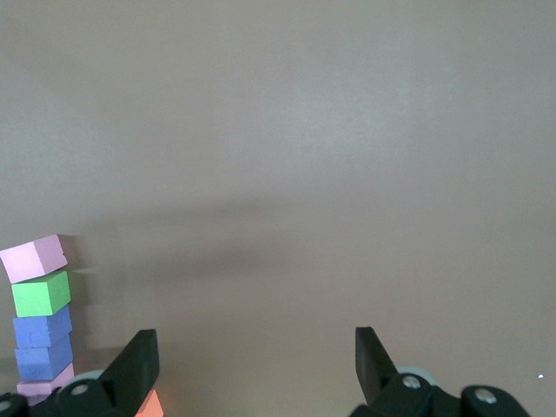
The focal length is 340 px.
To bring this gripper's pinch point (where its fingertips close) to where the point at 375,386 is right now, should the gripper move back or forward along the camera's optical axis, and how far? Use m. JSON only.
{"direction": "back", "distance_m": 0.040}

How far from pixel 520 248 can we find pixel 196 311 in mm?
610

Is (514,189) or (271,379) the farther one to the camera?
(271,379)

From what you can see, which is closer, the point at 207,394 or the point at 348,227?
the point at 348,227

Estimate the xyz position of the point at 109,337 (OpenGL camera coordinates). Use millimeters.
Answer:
(-332, -248, -647)

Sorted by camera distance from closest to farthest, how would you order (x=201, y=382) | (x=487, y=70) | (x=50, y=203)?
(x=487, y=70) → (x=50, y=203) → (x=201, y=382)

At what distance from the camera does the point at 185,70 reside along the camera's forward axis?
569mm

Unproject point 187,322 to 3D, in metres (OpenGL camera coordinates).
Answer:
(-0.177, -0.216, -0.640)

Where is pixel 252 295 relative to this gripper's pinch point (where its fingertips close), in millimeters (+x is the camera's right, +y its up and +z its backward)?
(-41, -101, -466)

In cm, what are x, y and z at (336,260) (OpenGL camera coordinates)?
(10.3, -9.2, -61.7)

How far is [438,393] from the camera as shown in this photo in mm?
104

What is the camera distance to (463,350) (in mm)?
640

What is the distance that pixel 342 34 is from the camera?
1.825ft

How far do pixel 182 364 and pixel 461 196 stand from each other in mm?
613

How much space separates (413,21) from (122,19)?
19.10 inches

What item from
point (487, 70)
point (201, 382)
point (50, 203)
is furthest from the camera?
point (201, 382)

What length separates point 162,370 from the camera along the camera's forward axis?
2.153 ft

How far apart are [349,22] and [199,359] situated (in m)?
0.668

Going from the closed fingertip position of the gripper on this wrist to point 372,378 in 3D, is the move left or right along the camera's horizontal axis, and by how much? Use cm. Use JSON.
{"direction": "right", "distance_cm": 4.6}

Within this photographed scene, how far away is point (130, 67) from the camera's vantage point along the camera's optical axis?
570mm

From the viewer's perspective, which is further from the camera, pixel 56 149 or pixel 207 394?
pixel 207 394

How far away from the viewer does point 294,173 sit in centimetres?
59.4

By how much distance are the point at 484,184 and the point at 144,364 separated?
2.051 feet

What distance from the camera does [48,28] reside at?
0.562 meters

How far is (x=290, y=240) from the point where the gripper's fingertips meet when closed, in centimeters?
45.0

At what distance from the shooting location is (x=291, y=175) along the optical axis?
1.950 ft

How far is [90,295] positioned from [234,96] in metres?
0.459
